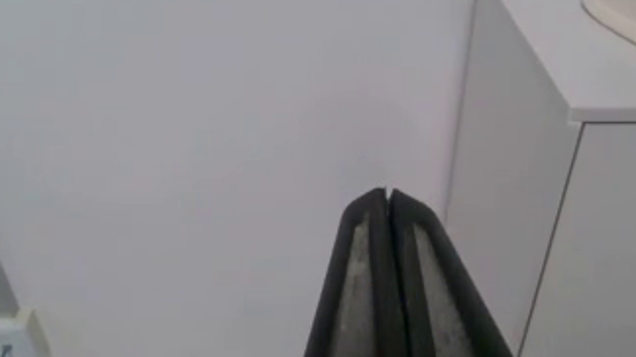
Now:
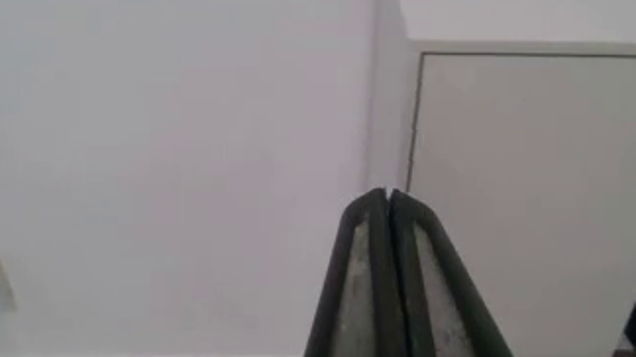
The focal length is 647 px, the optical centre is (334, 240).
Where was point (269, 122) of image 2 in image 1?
[338, 167]
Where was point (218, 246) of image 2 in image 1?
[275, 298]
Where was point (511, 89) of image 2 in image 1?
out of view
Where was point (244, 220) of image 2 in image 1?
[304, 271]
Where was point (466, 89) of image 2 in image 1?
[630, 162]
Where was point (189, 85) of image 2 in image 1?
[249, 129]
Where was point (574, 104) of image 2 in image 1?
out of view
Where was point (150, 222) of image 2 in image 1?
[200, 275]
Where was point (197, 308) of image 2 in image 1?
out of view
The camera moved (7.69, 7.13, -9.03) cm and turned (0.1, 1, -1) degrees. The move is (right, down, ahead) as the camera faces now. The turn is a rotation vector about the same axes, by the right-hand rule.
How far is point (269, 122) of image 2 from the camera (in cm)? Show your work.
In image 1: (338, 167)
Lens distortion: small
Without the rotation = (338, 167) rotated by (-0.1, -1, 1) degrees = (328, 168)
Shift in x = 328 - 269 = 59 px
Pixels from centre = 328 - 334 = -6 px
Depth = (focal length × move right - pixels from centre × move ahead) / shift = (647 × 7.69 - (-6) × (-9.03)) / 59 = (4975.43 - 54.18) / 59 = 4921.25 / 59 = 83.4 cm
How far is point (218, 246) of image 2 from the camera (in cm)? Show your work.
In image 1: (275, 298)
Lens distortion: small
Without the rotation = (275, 298) rotated by (-0.1, -1, 1) degrees = (263, 298)
Shift in y = 298 - 246 = 52 px
Pixels from centre = 298 - 240 = 58 px
Depth = (focal length × move down - pixels from centre × move ahead) / shift = (647 × 7.13 - 58 × (-9.03)) / 52 = (4613.11 - (-523.74)) / 52 = 5136.85 / 52 = 98.8 cm
